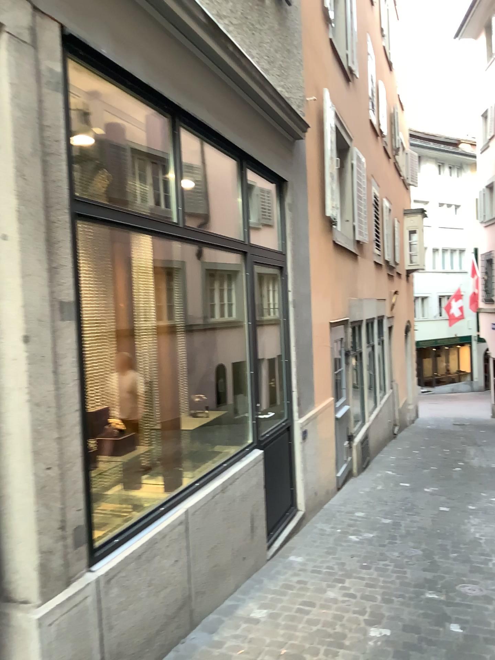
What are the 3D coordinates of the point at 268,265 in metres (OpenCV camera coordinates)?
(0.16, -0.50, 4.41)

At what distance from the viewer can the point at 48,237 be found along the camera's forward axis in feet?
6.95

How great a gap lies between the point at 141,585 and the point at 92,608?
37 centimetres

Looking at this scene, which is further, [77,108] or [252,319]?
[252,319]

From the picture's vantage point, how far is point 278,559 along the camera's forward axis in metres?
4.13

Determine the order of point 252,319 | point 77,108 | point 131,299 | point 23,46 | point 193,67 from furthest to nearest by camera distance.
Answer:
point 252,319 → point 131,299 → point 193,67 → point 77,108 → point 23,46

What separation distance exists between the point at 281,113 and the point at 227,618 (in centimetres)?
382

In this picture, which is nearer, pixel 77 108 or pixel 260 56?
pixel 77 108

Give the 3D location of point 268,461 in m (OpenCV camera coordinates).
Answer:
(0.16, 1.08, 4.43)

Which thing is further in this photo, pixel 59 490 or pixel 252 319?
pixel 252 319

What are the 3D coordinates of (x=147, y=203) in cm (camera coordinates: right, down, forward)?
(-53, -65, 287)

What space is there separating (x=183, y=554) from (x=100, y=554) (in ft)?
2.27

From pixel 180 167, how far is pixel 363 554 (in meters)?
3.14

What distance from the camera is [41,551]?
79.6 inches

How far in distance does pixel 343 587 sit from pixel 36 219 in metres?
2.98

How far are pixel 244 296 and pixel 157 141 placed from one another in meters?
1.47

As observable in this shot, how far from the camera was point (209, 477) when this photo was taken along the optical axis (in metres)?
3.41

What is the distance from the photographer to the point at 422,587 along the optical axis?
3.64 m

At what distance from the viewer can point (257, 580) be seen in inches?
146

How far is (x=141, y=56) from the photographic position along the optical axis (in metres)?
2.78

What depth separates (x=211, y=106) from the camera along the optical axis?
11.8 feet

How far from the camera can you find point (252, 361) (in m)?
4.24

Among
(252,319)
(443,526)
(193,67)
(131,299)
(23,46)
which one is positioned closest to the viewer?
(23,46)
